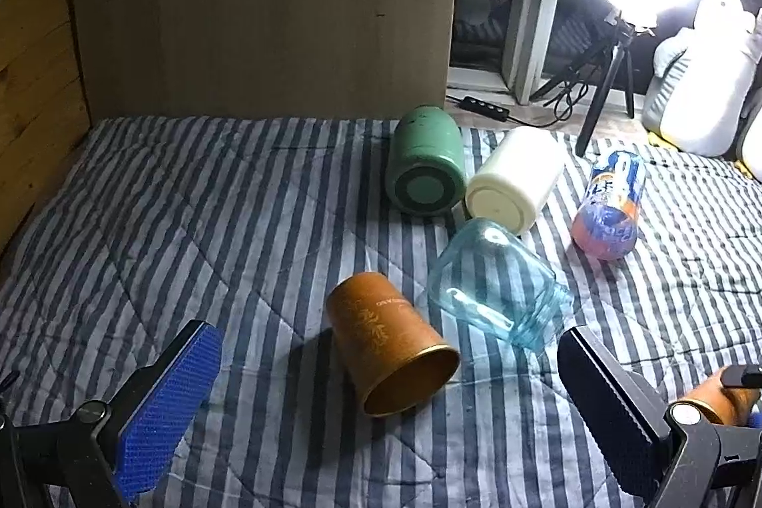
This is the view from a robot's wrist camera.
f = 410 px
Prompt: If the photo were rotated 90 degrees clockwise, which would be further right: the brown cup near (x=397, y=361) or the teal jar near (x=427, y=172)?
[A] the teal jar
[B] the brown cup
Response: A

Prompt: If a sensor reports each object's distance from the lens in meters, which reading would be lower, the teal jar or the brown cup?
[A] the teal jar
[B] the brown cup
Response: B

Prompt: To make 'the brown cup is ___ the camera than the teal jar' true, which would you put in the blank, farther from or closer to?
[A] farther from
[B] closer to
Response: B

Prompt: If the items were listed from top to bottom as they appear in the image, would the brown cup come after the teal jar?
[A] yes
[B] no
Response: A

